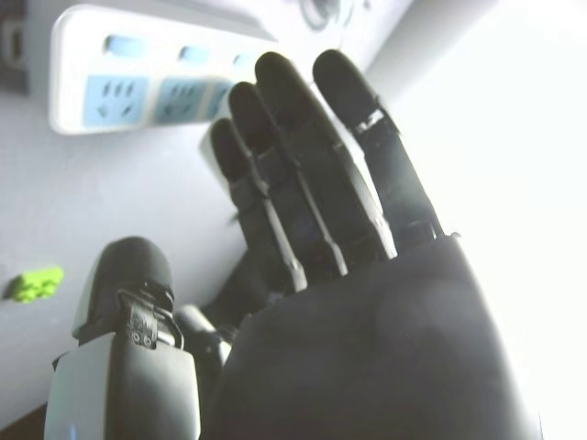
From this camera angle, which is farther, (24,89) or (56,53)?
(24,89)

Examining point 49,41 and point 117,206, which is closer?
point 49,41

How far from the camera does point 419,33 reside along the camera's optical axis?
1.278 ft

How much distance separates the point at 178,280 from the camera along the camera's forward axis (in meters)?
0.500

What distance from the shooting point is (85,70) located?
0.136 metres

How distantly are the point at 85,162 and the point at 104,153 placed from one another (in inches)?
0.54

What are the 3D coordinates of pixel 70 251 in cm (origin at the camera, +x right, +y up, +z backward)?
(-21.7, -2.1, -26.7)

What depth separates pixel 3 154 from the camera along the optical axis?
0.168m

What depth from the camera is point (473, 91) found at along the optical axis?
0.427 meters

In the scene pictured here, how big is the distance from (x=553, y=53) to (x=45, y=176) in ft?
1.850

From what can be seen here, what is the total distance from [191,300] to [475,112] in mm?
628

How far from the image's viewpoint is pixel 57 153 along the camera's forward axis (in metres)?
0.191

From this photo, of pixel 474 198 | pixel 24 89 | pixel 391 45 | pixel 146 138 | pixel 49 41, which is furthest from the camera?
pixel 474 198

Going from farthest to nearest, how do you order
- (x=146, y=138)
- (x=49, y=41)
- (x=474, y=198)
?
(x=474, y=198), (x=146, y=138), (x=49, y=41)

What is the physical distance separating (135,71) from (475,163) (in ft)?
1.592

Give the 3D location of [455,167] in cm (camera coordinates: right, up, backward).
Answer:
(24.0, 10.1, -49.4)

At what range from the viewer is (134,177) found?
0.257 metres

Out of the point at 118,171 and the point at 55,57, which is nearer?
the point at 55,57

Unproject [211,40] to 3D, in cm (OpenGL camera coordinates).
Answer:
(-5.7, 10.7, -16.9)

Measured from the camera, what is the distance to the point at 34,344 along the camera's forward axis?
331 millimetres

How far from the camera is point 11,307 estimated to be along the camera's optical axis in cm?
26.3

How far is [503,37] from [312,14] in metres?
0.294

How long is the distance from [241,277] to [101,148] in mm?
533
